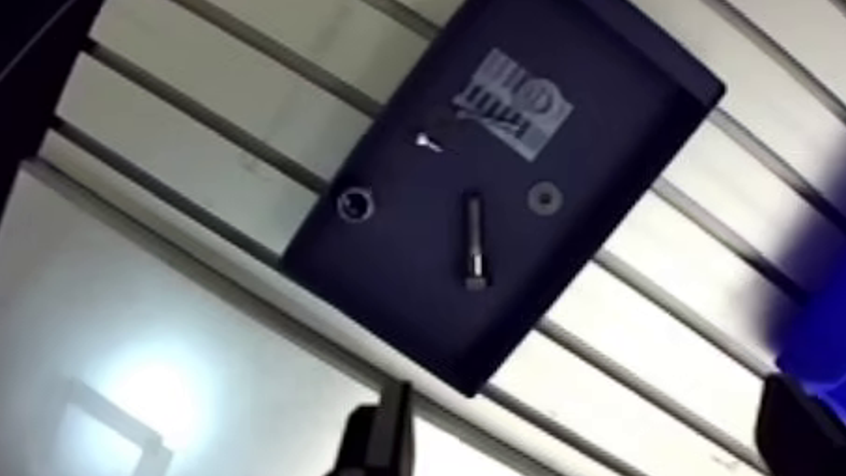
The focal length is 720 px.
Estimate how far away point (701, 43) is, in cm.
34.0
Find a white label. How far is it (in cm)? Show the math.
Location: (512, 99)
Endpoints: (471, 79), (556, 132)
Span in pixels = √((556 - 471)² + (132 - 79)²) = 100 px
Real span ≈ 5.1 cm
Distance = focal length · real span / span in pixels = 720 · 5.1 / 100 = 36.7 cm
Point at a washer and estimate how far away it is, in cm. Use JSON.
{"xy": [548, 196], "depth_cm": 36.7}
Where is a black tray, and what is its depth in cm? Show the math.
Location: (609, 88)
Endpoints: (397, 90), (597, 249)
Span in pixels = √((597 - 397)² + (249 - 90)²) = 256 px
Real span ≈ 12.8 cm
Distance = focal length · real span / span in pixels = 720 · 12.8 / 256 = 36.0 cm
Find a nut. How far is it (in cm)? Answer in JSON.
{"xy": [352, 204], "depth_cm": 36.6}
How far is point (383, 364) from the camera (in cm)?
40.6
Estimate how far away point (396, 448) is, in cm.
13.7
